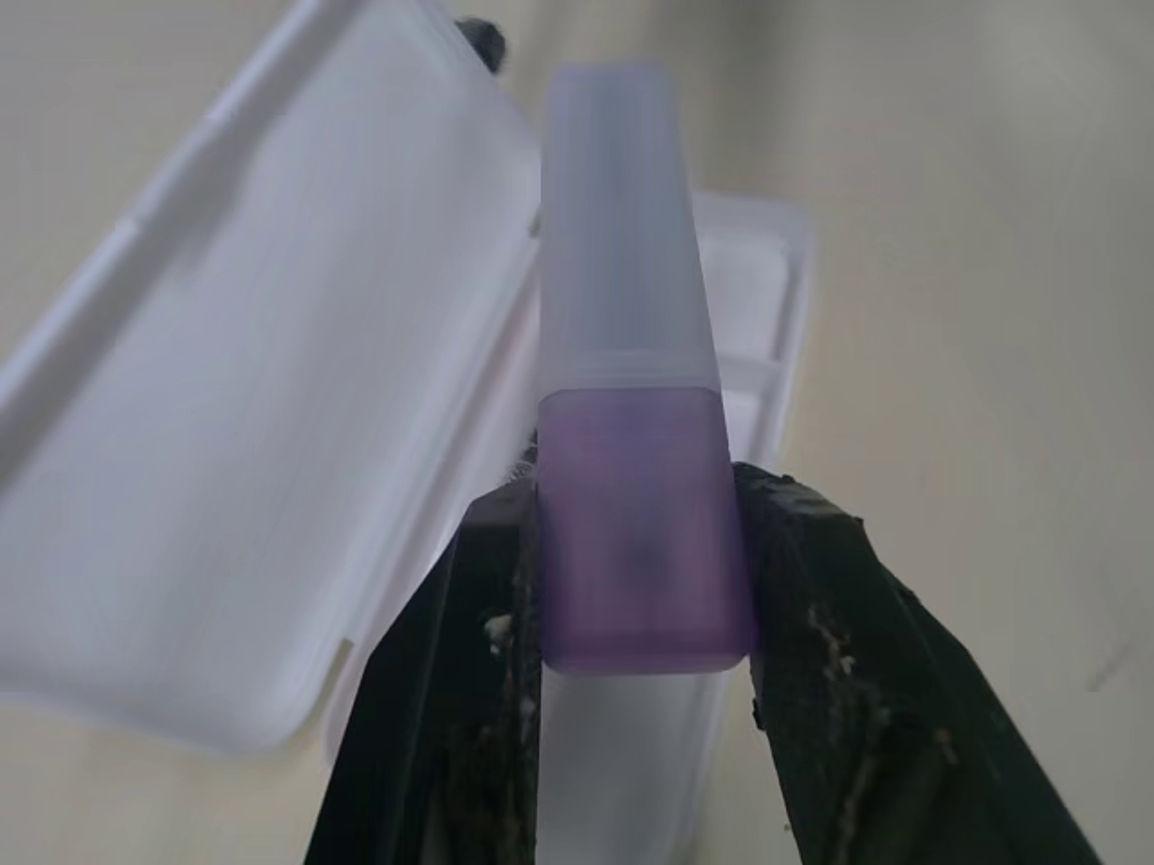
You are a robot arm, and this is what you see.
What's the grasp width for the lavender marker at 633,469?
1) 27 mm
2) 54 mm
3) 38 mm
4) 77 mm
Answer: 1)
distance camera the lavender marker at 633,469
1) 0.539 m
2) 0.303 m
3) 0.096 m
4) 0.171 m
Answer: 3)
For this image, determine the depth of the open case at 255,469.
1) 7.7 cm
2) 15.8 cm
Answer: 2)
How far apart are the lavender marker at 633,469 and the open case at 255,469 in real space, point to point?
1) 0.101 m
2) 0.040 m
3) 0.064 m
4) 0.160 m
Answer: 1)
